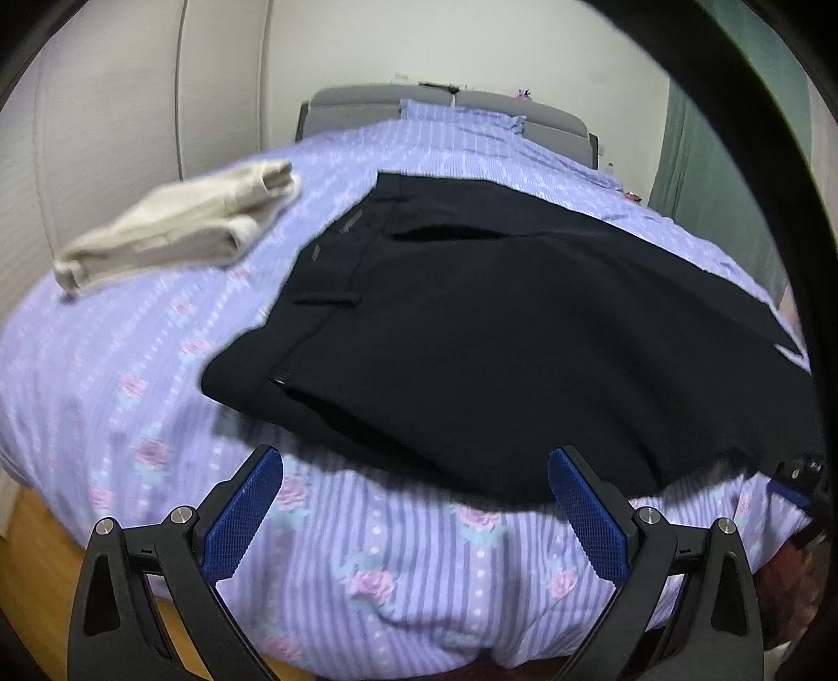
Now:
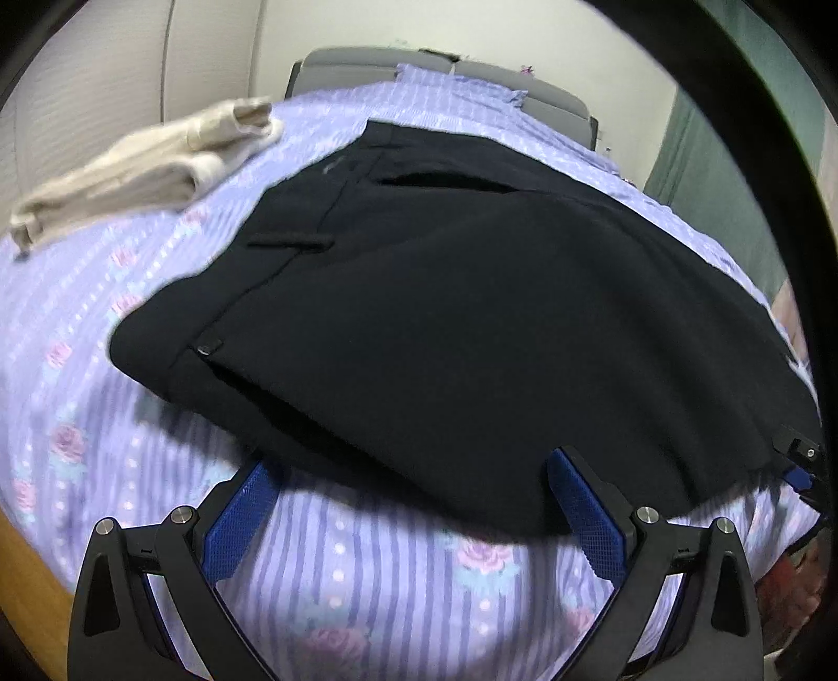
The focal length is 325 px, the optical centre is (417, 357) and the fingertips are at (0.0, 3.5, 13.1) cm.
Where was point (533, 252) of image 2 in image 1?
[524, 293]
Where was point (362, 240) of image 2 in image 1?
[388, 294]
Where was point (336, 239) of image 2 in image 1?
[363, 296]
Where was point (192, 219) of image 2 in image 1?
[239, 275]
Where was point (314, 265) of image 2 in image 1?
[350, 317]
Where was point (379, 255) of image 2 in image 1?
[403, 307]
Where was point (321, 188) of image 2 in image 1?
[345, 249]
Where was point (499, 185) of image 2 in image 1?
[496, 233]
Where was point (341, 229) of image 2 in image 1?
[367, 285]
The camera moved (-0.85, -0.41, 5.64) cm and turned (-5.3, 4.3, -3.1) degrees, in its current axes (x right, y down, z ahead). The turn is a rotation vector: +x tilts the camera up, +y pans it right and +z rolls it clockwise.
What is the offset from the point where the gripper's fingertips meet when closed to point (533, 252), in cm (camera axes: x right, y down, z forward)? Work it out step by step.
In image 1: (524, 293)
Lens distortion: too large to triangulate
Estimated depth ≈ 16.9 cm
Right of the camera ≈ 6.6 cm
Down from the camera ≈ -5.9 cm
From the fingertips = (right, down, depth) − fingertips = (6.6, -5.9, 16.9) − (0.0, 3.5, 13.1) = (6.6, -9.4, 3.8) cm
Is that point where the fingertips would close? no
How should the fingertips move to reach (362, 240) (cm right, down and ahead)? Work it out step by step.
In image 1: (388, 294)
Lens distortion: too large to triangulate
Estimated depth ≈ 16.7 cm
Right of the camera ≈ -3.0 cm
Down from the camera ≈ -6.4 cm
From the fingertips = (right, down, depth) − fingertips = (-3.0, -6.4, 16.7) − (0.0, 3.5, 13.1) = (-3.0, -9.9, 3.6) cm
Is that point where the fingertips would close? no
